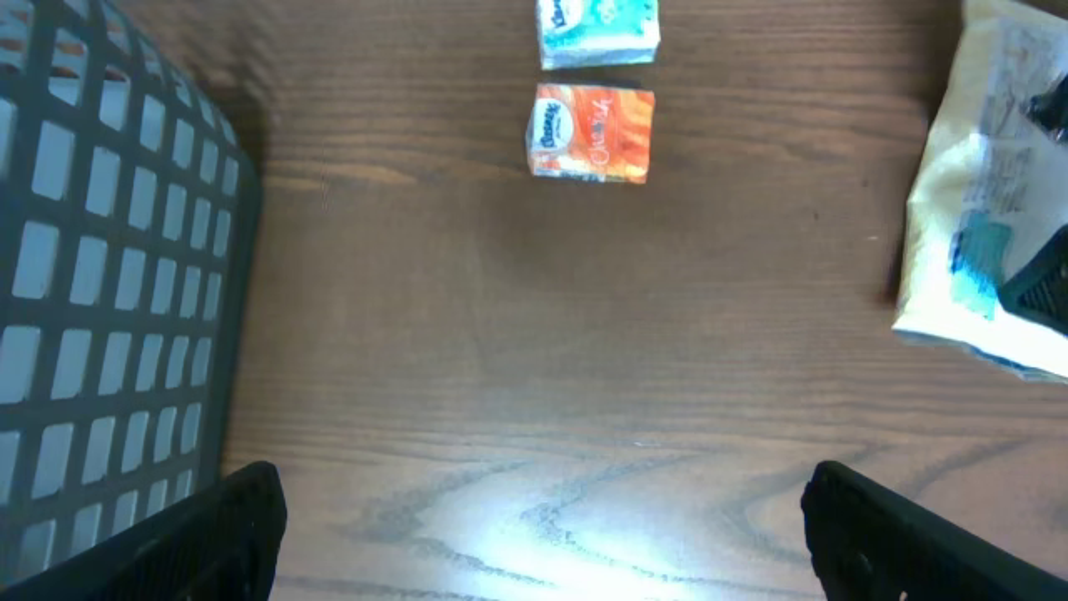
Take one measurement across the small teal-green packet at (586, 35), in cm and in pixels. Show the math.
True size: about 7.4 cm
Edges: (539, 35), (659, 35)
Size in pixels = 659 - 539 = 120 px
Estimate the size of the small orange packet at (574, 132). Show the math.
True size: about 7.3 cm
Edges: (528, 129), (650, 137)
Size in pixels = sqrt((650 - 528)^2 + (137 - 129)^2) = 122 px
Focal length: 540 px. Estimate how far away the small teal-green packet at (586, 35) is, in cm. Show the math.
Depth = focal length * true size / size in pixels = 540 * 7.4 / 120 = 33.3 cm
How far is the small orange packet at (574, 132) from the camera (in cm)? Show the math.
Depth = focal length * true size / size in pixels = 540 * 7.3 / 122 = 32.3 cm
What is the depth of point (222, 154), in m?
0.298
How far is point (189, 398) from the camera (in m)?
0.288
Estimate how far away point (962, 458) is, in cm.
32.1
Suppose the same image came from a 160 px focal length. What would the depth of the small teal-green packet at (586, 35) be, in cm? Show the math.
Depth = focal length * true size / size in pixels = 160 * 7.4 / 120 = 9.9 cm
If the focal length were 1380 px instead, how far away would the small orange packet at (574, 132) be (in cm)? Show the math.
Depth = focal length * true size / size in pixels = 1380 * 7.3 / 122 = 82.6 cm
